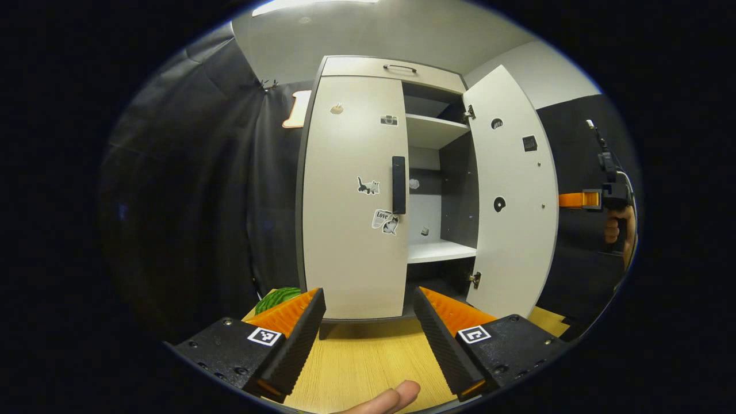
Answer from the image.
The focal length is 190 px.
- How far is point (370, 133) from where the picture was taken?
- ~41.7cm.
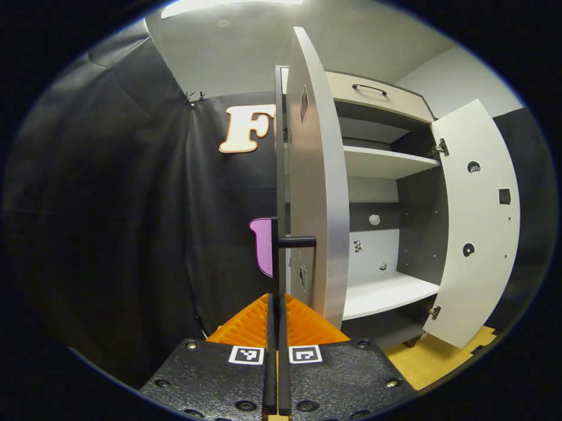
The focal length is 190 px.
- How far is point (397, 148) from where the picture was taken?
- ~26.8cm.
